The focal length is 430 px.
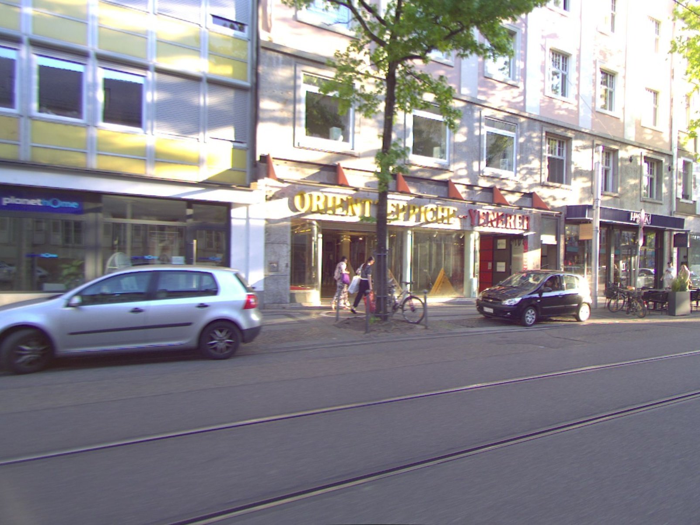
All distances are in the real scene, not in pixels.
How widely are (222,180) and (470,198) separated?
828 cm

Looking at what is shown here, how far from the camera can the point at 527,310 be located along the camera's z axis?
11.6 m

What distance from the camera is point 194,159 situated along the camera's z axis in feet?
40.8

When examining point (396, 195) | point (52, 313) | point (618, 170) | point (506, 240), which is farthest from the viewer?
point (618, 170)

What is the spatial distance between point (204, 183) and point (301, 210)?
300 centimetres

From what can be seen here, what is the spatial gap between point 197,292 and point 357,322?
4479 millimetres

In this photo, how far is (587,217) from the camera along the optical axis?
18405mm

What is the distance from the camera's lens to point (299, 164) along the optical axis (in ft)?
45.4

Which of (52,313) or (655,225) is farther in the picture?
(655,225)

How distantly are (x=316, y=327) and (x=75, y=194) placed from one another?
7016mm

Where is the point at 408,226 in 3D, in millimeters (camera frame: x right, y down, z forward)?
(2206, -1284, 16091)

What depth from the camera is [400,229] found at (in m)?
15.9

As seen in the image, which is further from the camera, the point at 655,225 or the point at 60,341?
the point at 655,225

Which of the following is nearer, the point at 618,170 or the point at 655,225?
the point at 618,170

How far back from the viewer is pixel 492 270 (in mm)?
19570

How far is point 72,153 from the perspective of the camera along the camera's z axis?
1126 cm

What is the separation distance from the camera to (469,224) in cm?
1691

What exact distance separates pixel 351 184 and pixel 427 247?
35.4ft

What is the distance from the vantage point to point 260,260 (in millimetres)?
13310

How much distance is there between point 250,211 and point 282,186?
4.16ft

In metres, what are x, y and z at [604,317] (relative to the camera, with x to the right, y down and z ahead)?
(7.84, 1.63, 12.74)

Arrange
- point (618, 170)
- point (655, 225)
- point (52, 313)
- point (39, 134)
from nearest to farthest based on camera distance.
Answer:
1. point (52, 313)
2. point (39, 134)
3. point (618, 170)
4. point (655, 225)

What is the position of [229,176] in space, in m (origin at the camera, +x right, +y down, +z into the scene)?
(-3.49, -2.40, 12.89)
